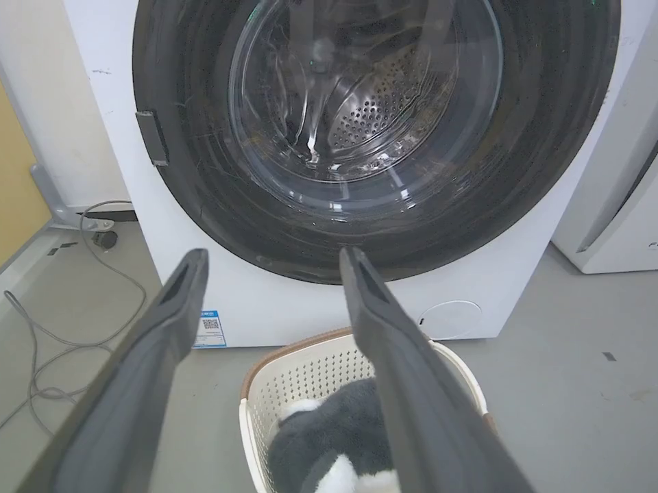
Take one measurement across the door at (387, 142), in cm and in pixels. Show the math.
Real size ≈ 47.8 cm
Opposite edges: (144, 142), (584, 142)
Apparent size = 584 − 144 = 440 px
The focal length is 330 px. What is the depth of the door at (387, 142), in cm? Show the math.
Distance = focal length × real size / apparent size = 330 × 47.8 / 440 = 35.8 cm
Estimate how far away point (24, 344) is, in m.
0.745
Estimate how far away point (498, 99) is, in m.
0.362
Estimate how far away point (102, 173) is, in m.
1.014
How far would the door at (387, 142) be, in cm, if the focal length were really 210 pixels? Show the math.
Distance = focal length × real size / apparent size = 210 × 47.8 / 440 = 22.8 cm
